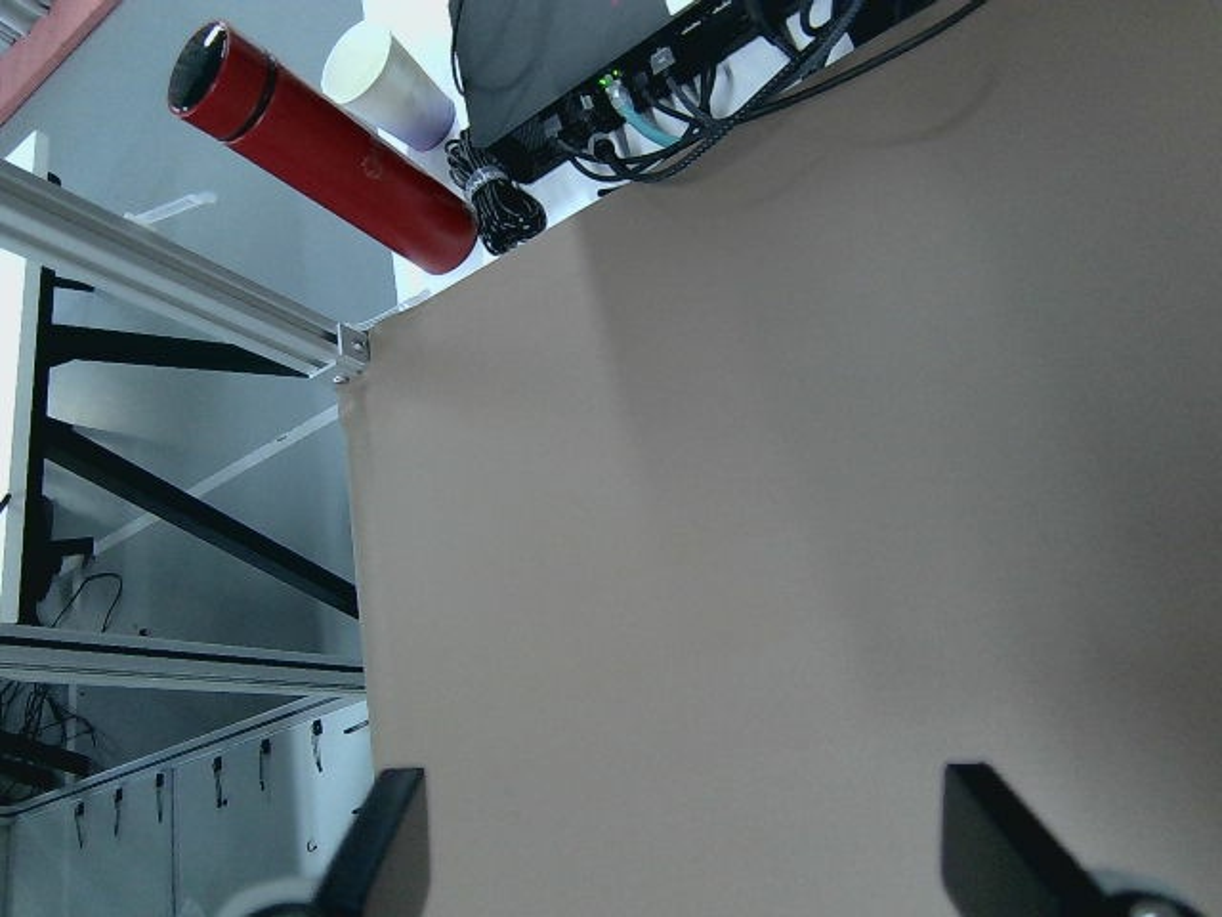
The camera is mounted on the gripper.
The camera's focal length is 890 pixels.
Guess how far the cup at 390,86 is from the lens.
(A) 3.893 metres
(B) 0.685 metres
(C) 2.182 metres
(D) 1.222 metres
(B)
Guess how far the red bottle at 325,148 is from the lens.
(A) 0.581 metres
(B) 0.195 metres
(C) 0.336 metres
(A)
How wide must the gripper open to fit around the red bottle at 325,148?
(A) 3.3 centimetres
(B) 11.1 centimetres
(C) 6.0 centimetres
(C)
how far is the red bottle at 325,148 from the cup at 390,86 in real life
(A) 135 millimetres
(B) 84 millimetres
(A)
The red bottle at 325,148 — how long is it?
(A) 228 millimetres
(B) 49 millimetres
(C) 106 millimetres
(A)
